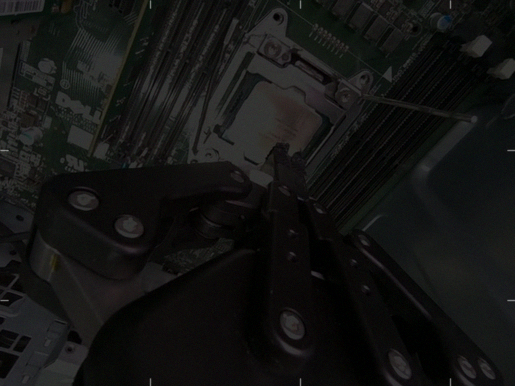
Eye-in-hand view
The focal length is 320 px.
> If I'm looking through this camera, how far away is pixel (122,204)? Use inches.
3 inches.
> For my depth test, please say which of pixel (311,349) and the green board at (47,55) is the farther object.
The green board at (47,55).
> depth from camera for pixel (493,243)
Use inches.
5 inches.
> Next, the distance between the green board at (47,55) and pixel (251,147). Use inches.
5 inches.
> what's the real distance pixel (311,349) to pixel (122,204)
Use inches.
2 inches.
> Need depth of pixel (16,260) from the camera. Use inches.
10 inches.
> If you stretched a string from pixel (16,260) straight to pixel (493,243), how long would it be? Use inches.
13 inches.
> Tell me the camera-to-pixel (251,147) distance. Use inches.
7 inches.
